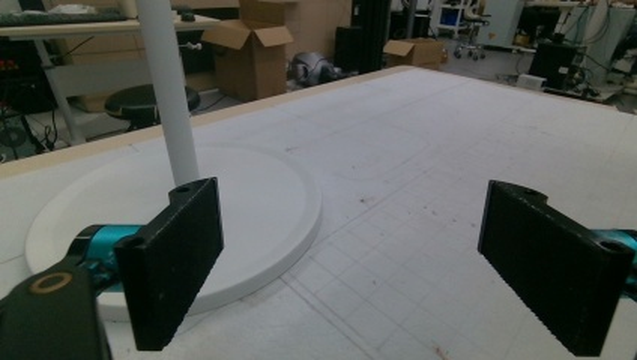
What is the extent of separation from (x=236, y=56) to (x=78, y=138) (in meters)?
1.17

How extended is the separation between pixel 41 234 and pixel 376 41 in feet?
5.53

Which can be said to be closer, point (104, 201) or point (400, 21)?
point (104, 201)

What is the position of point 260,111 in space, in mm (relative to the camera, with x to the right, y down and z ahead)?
(-82, -96, 460)

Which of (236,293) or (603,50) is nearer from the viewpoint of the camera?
(236,293)

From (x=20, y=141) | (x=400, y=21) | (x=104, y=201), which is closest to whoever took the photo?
(x=104, y=201)

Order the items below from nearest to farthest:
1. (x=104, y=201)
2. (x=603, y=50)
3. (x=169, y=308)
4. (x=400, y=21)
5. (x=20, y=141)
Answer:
(x=169, y=308) < (x=104, y=201) < (x=20, y=141) < (x=603, y=50) < (x=400, y=21)

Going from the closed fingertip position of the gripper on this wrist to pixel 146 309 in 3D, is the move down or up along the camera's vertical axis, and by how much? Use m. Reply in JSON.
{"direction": "down", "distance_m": 0.019}

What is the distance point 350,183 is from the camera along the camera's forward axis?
0.995 feet

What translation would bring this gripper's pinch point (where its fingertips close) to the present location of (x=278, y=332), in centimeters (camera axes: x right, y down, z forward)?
(-3.1, 7.4, 6.1)

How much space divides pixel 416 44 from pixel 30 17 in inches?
98.83

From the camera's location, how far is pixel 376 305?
0.624 ft

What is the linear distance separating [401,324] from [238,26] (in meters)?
2.39

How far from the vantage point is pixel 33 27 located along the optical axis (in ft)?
3.76

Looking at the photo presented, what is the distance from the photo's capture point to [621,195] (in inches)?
11.77

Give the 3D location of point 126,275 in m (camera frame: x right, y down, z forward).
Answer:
(-0.037, 0.019, 0.063)

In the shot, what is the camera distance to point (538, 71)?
265.5 cm

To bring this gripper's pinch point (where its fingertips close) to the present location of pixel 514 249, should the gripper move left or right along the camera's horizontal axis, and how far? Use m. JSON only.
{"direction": "right", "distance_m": 0.041}

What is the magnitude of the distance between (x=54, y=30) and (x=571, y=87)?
3366 millimetres

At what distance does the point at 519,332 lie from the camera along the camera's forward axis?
17.8 cm

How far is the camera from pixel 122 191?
0.27 m

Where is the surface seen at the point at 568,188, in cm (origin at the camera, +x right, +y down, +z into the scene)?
(23.7, 0.8, 30.6)

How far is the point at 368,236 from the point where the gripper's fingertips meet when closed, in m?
0.14

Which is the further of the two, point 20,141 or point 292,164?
point 20,141

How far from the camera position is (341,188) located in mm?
296

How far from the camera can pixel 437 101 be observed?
1.717ft

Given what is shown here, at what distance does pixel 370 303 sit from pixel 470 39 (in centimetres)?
482.1
